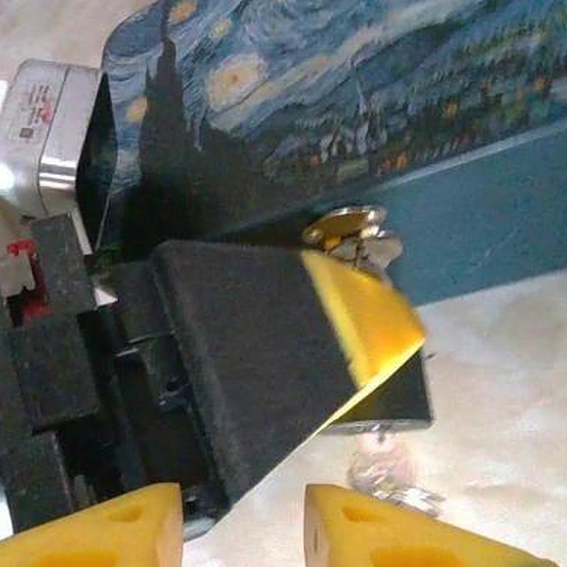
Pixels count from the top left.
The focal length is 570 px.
If this photo were mirrored horizontally, on which side of the gripper would the key located at (393, 479) appear, right or left?
A) left
B) right
Answer: A) left
If the gripper and the key located at (393, 479) were listed in the camera's left-to-right order, would the key located at (393, 479) come first?
A) yes
B) no
Answer: B) no
